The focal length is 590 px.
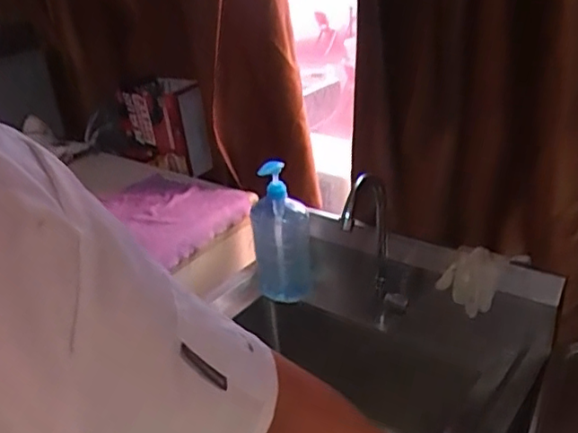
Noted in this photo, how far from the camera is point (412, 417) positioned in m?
1.025

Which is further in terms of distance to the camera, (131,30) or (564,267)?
(131,30)

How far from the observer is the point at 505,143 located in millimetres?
1031

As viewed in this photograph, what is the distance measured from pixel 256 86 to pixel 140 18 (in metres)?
0.435

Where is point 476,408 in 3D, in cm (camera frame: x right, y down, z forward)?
(30.6, 31.4, 96.8)

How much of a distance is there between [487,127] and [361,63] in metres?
0.250

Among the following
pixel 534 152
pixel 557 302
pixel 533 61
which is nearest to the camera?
pixel 533 61

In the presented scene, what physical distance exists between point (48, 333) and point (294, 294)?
3.008 ft

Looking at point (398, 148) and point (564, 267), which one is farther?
point (398, 148)

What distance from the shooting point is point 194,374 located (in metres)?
0.345

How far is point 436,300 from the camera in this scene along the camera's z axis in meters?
1.008

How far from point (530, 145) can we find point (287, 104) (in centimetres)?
50.7

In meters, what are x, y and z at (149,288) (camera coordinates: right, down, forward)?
(-0.076, 0.039, 0.320)

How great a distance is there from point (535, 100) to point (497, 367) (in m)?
0.423

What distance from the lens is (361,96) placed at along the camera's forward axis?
3.714ft

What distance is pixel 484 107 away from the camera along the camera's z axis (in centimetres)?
99.9

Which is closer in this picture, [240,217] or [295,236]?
[295,236]

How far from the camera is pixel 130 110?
4.825ft

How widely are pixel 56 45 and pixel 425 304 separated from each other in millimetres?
1327

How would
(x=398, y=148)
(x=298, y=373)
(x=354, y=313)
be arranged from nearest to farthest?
1. (x=298, y=373)
2. (x=354, y=313)
3. (x=398, y=148)

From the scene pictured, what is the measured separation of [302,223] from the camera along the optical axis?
3.653 feet

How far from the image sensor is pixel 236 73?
1.268 metres

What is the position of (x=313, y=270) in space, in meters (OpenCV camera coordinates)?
(0.048, 0.104, 1.141)
